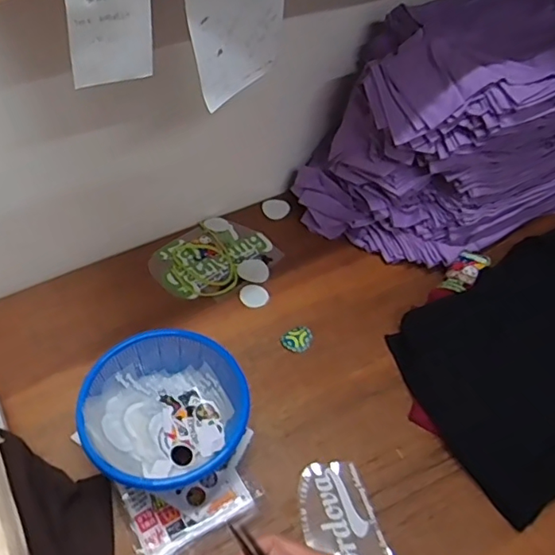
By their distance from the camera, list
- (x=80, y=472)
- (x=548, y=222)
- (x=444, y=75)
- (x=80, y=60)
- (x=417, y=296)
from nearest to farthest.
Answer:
1. (x=80, y=60)
2. (x=80, y=472)
3. (x=444, y=75)
4. (x=417, y=296)
5. (x=548, y=222)

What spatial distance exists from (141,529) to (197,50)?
634 mm

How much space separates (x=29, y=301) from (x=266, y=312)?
0.458 m

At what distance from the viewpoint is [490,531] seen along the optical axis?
2.621 ft

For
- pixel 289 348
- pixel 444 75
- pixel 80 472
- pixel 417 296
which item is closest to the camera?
pixel 80 472

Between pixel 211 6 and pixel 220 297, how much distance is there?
607 mm

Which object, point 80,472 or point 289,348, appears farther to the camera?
point 289,348

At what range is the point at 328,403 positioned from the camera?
0.913 metres

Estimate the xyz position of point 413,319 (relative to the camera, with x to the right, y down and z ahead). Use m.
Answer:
(0.244, 0.076, 1.009)

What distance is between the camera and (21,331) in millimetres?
947

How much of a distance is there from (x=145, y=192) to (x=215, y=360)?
1.442 feet

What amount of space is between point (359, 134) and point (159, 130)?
0.383 m

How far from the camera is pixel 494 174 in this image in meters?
1.034

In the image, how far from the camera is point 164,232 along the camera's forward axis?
1.163 metres

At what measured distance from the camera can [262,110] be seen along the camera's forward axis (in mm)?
1109

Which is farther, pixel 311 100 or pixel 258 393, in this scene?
pixel 311 100

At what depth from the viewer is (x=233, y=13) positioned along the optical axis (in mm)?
533

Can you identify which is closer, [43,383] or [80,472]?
[80,472]

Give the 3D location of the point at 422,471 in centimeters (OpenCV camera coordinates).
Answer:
(21.8, 29.5, 85.0)

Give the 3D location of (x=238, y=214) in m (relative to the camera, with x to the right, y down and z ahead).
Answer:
(-0.091, -0.140, 1.176)

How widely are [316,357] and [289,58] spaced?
1.934 feet

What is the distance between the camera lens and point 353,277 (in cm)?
108.9

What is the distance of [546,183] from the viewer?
1.161 metres
